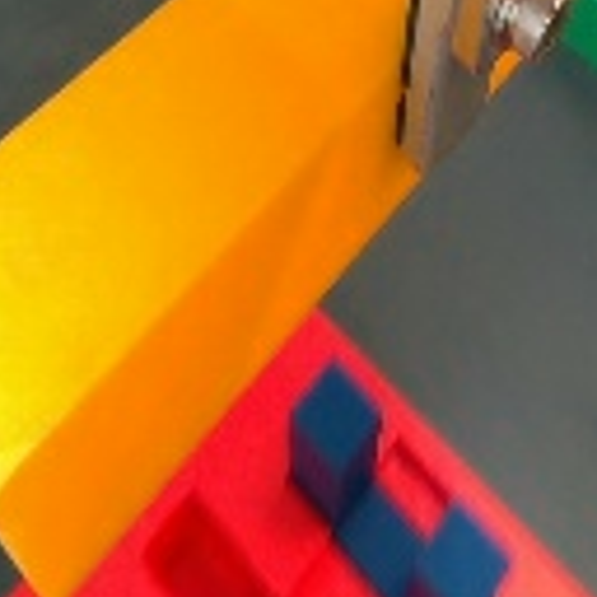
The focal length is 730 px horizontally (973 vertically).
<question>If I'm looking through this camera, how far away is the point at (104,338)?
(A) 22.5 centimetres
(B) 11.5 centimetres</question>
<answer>B</answer>
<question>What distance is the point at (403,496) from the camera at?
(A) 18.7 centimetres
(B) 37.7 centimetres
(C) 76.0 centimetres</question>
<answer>B</answer>
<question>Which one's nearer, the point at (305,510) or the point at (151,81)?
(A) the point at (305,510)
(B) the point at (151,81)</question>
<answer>B</answer>
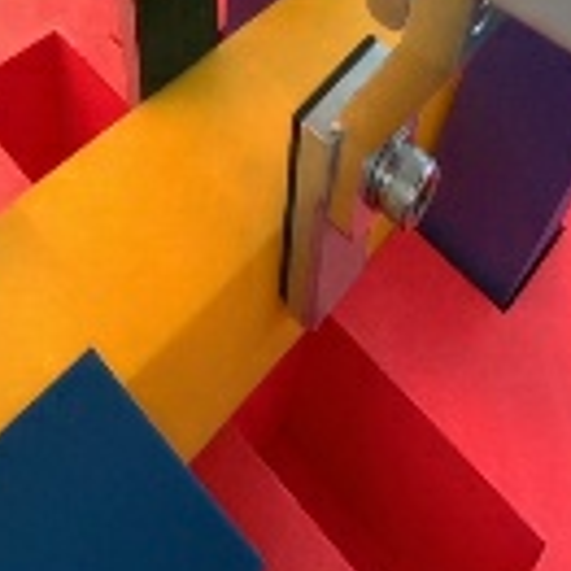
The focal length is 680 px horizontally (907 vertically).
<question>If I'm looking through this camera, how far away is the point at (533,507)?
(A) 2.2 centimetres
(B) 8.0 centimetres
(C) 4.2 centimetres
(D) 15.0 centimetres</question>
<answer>D</answer>
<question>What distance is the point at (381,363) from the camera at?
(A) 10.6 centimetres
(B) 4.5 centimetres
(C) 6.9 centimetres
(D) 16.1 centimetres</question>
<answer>D</answer>
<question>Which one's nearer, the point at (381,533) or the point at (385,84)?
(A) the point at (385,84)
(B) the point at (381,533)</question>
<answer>A</answer>
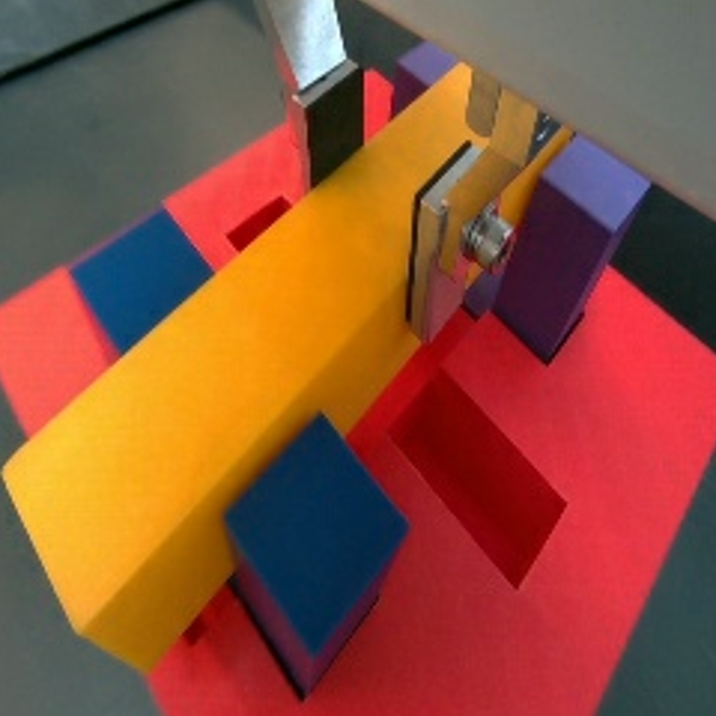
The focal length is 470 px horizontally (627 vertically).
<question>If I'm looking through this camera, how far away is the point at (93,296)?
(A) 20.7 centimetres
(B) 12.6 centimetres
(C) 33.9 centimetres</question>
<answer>B</answer>
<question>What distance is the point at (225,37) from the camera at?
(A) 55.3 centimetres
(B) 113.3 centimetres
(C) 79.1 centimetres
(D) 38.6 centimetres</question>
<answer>D</answer>
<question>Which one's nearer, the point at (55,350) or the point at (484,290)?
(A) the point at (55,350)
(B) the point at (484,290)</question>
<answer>A</answer>
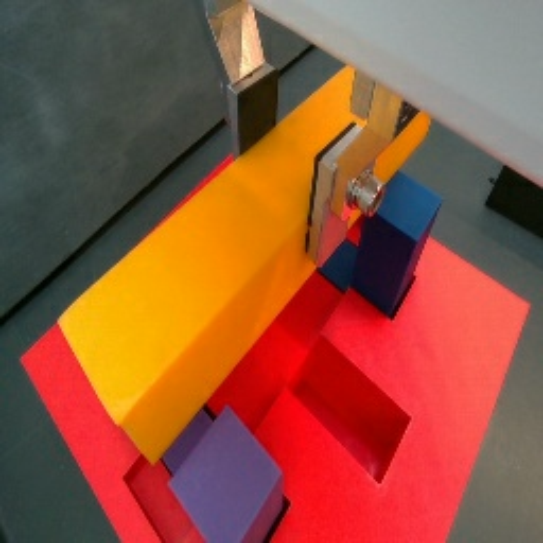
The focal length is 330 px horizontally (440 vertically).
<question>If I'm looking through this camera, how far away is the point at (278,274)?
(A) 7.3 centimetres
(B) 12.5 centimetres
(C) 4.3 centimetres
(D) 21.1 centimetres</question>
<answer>B</answer>
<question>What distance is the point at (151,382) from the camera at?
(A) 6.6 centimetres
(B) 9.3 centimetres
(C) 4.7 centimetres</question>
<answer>B</answer>
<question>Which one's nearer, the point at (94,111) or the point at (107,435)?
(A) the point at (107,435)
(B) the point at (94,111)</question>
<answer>A</answer>
